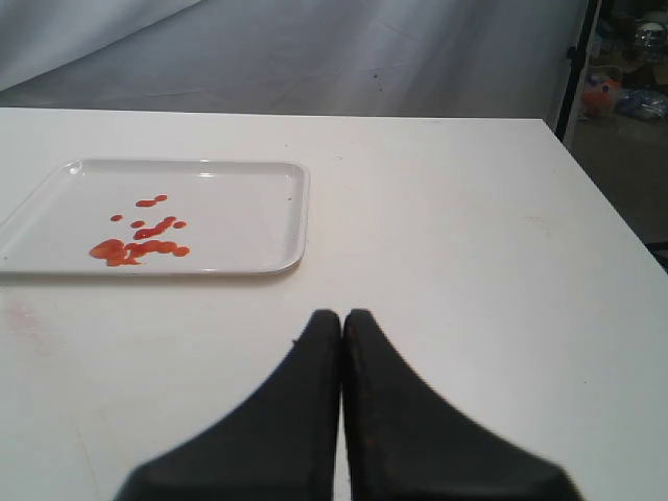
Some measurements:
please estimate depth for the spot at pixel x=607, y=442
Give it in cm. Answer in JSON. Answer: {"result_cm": 31.3}
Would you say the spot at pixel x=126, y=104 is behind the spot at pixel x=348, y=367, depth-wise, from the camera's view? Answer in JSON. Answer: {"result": true}
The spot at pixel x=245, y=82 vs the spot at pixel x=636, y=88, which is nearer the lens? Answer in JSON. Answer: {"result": "spot at pixel x=245, y=82"}
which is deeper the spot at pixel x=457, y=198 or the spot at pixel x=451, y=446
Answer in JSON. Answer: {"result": "spot at pixel x=457, y=198"}
